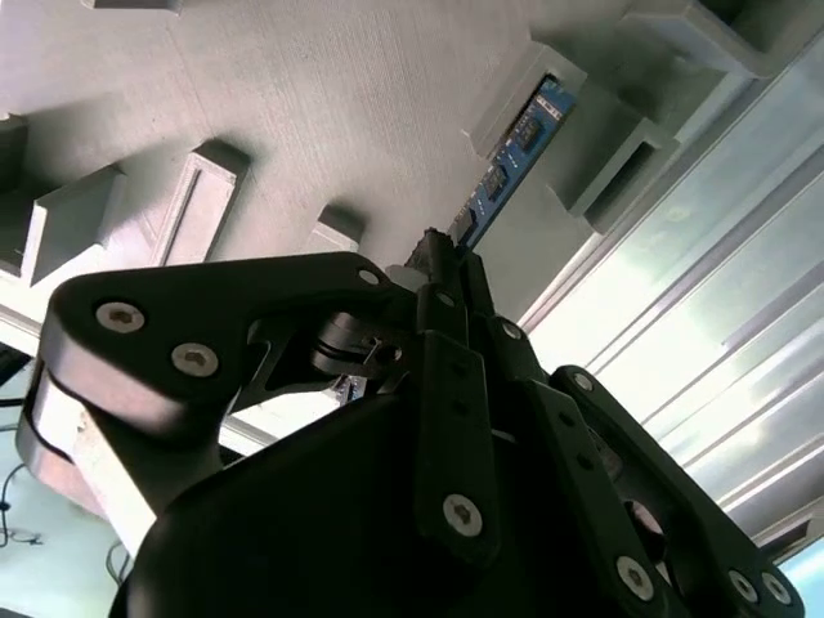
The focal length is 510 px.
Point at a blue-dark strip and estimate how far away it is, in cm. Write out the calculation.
Location: (550, 103)
Edge pixels: (456, 245), (561, 88)
Size in pixels = √((561 − 456)² + (245 − 88)²) = 189 px
Physical size ≈ 5.4 cm
Distance = focal length × physical size ÷ size in pixels = 510 × 5.4 ÷ 189 = 14.6 cm
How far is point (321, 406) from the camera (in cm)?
24.6
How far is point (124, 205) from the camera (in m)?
0.19
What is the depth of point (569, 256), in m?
0.19
